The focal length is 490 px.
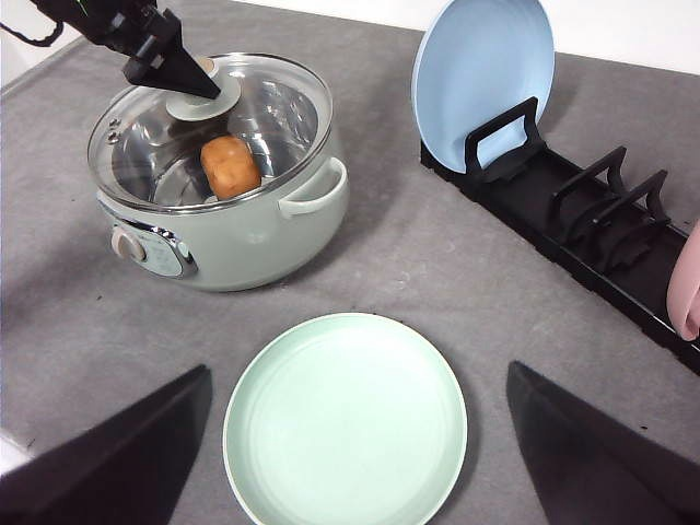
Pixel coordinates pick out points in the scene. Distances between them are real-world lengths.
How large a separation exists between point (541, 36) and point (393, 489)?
500 millimetres

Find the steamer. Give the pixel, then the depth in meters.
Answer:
(251, 235), 0.445 meters

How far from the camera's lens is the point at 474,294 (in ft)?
1.646

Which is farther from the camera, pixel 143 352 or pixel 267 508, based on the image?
pixel 143 352

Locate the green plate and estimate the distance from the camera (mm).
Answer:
[345, 420], 427 mm

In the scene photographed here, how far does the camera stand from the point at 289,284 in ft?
1.737

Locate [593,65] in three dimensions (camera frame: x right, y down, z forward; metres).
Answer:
(0.339, -0.285, 0.722)

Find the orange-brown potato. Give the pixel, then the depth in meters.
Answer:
(229, 165), 0.507 meters

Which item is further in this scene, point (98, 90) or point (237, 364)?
point (98, 90)

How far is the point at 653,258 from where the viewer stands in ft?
1.640

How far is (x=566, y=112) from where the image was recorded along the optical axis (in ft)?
2.179

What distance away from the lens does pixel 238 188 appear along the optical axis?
50.7 cm

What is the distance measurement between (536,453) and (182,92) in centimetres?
43.4

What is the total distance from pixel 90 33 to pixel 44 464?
1.393ft

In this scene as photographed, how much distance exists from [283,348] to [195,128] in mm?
270

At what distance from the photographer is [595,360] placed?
448mm

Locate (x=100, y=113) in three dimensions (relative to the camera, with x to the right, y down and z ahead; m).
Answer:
(-0.398, -0.227, 0.761)

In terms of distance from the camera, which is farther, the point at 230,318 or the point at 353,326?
the point at 230,318

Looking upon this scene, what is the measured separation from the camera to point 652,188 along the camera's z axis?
481 millimetres

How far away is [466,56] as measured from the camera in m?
0.543
